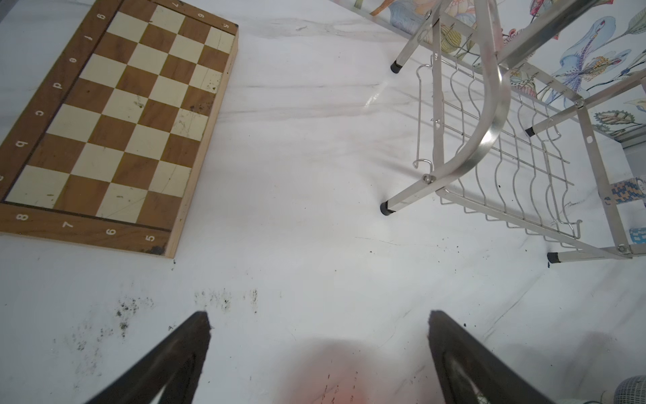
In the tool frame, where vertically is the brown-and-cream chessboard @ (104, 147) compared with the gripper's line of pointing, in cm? 3.9 centimetres up
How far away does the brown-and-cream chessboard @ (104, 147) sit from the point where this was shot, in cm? 18.0 centimetres
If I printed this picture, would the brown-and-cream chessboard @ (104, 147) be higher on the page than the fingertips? yes
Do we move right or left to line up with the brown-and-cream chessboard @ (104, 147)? left
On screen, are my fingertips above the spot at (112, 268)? no
